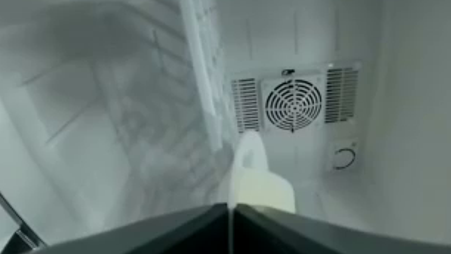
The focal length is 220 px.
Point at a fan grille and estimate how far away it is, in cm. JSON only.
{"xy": [295, 105], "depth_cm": 29.9}
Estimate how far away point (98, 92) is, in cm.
25.4
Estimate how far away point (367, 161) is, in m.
0.34
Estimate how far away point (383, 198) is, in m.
0.29
